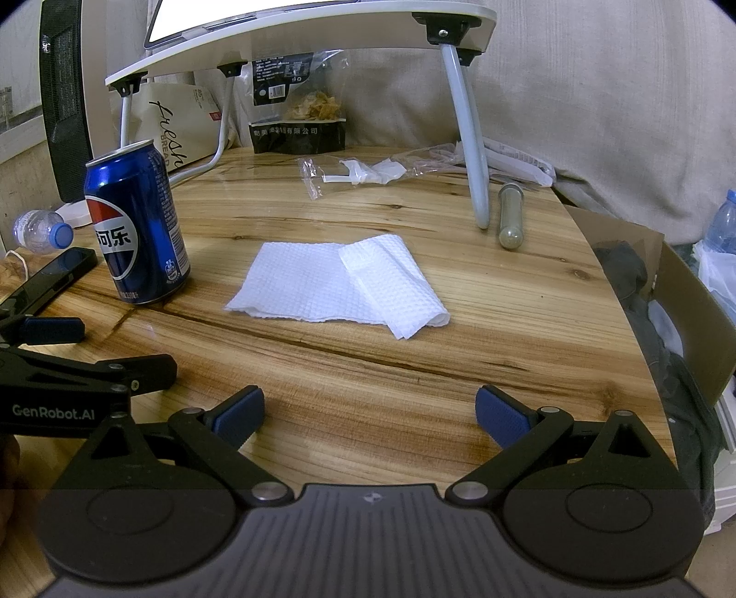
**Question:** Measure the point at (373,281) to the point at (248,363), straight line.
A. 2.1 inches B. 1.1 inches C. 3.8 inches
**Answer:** C

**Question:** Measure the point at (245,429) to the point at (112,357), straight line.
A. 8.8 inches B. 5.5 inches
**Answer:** B

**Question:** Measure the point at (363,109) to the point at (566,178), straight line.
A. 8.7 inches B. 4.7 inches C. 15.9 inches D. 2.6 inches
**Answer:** C

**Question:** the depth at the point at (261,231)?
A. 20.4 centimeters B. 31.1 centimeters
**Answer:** B

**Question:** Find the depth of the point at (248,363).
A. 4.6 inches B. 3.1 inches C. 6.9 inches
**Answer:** C

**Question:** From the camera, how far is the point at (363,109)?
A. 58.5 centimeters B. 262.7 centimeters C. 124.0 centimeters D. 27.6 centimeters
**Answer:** A

